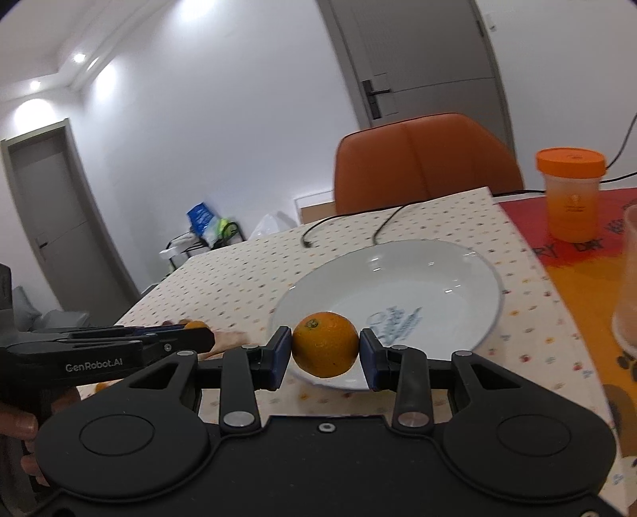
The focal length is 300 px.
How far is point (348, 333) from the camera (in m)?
0.13
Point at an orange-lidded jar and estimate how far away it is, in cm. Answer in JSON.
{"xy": [573, 173], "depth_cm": 23.7}
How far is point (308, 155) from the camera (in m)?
1.75
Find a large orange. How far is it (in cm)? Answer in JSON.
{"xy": [323, 340], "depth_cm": 12.7}
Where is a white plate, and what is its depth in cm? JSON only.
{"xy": [432, 297], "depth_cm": 27.8}
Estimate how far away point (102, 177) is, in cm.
217.1
